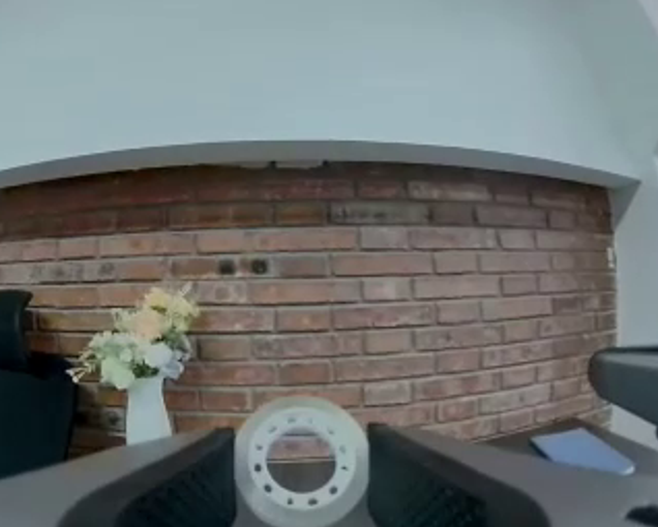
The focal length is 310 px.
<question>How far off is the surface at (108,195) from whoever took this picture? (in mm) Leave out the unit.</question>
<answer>632</answer>
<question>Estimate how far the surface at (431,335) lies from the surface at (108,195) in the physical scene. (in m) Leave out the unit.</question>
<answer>0.837</answer>
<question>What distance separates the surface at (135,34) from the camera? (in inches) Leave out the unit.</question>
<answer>21.3</answer>
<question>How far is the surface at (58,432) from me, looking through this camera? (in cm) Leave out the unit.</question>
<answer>43.9</answer>
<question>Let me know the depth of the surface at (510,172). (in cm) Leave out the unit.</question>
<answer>79.5</answer>
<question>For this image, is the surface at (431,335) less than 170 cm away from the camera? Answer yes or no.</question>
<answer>yes</answer>
